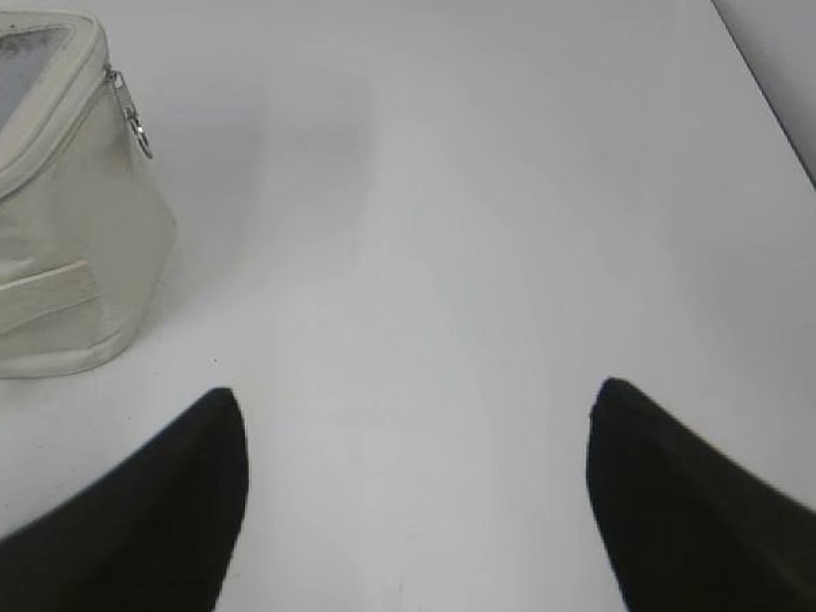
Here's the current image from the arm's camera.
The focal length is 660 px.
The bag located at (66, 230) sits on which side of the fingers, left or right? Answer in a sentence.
Aligning the TCP with the bag located at (66, 230) requires a shift to the left.
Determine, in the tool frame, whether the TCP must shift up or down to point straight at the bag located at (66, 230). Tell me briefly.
The gripper should go down.
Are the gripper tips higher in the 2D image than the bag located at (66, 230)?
No.
